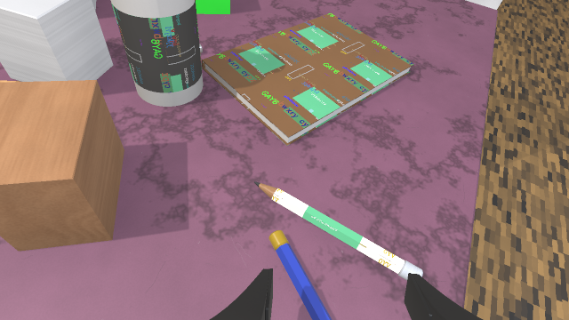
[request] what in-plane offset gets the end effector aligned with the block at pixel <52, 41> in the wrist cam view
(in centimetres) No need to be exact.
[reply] Left: 20 centimeters and up: 11 centimeters
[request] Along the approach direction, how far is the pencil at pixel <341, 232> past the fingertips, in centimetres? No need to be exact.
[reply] 6 centimeters
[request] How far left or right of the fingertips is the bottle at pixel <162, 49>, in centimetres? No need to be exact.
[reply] Left: 12 centimeters
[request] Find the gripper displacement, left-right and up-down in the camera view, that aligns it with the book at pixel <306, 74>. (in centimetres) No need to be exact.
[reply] Left: 1 centimeter and up: 8 centimeters
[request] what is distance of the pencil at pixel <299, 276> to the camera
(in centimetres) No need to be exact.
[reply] 19 centimeters
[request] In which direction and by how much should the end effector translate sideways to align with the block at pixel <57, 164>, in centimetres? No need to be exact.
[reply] Left: 14 centimeters
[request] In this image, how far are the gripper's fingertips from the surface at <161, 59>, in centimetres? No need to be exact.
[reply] 20 centimeters
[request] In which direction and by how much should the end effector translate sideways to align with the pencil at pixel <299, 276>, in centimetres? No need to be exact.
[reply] Left: 2 centimeters
